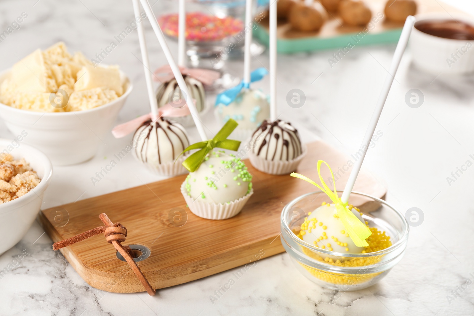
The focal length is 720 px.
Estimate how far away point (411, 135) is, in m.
0.635
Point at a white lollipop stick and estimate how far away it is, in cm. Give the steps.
Position in the image: (379, 105)
Edges: (344, 202), (411, 15)
Span in pixels = √((411 − 344)² + (202 − 15)²) = 199 px
Real span ≈ 11.3 cm
Depth = focal length × real span ÷ span in pixels = 720 × 11.3 ÷ 199 = 40.9 cm
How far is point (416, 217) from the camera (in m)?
0.524
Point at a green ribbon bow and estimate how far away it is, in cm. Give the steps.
Position in the image: (341, 209)
Edges: (317, 161), (368, 245)
Span in pixels = √((368 − 317)² + (245 − 161)²) = 98 px
Real span ≈ 5.9 cm
Depth = focal length × real span ÷ span in pixels = 720 × 5.9 ÷ 98 = 43.3 cm
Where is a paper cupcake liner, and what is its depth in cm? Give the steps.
Position in the image: (214, 207)
Edges: (187, 203), (243, 207)
Span in pixels = √((243 − 187)² + (207 − 203)²) = 56 px
Real span ≈ 3.9 cm
Depth = focal length × real span ÷ span in pixels = 720 × 3.9 ÷ 56 = 50.1 cm
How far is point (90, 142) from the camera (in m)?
0.558
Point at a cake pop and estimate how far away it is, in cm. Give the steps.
Position in the image: (216, 178)
Edges: (213, 219), (229, 119)
Span in pixels = √((229 − 213)² + (219 − 119)²) = 101 px
Real span ≈ 6.9 cm
Depth = focal length × real span ÷ span in pixels = 720 × 6.9 ÷ 101 = 49.2 cm
